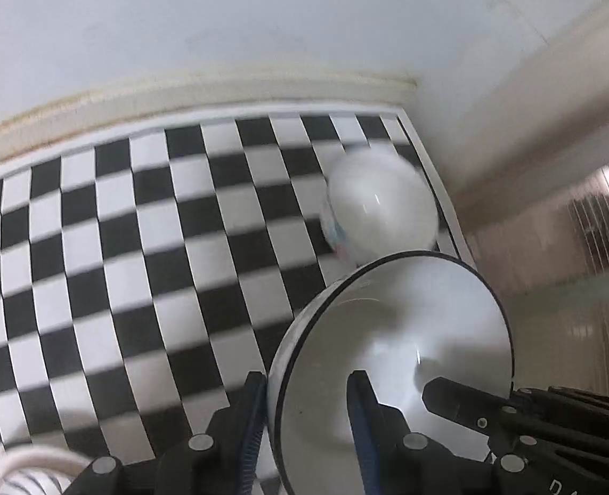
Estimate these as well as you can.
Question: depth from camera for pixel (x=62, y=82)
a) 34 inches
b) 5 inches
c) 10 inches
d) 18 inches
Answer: c)

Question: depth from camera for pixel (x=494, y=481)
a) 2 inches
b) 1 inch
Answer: a)

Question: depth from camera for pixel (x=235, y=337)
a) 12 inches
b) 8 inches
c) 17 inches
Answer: a)

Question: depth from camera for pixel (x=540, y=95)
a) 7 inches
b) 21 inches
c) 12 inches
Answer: c)

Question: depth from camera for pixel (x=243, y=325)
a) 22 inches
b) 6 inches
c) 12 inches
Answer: c)

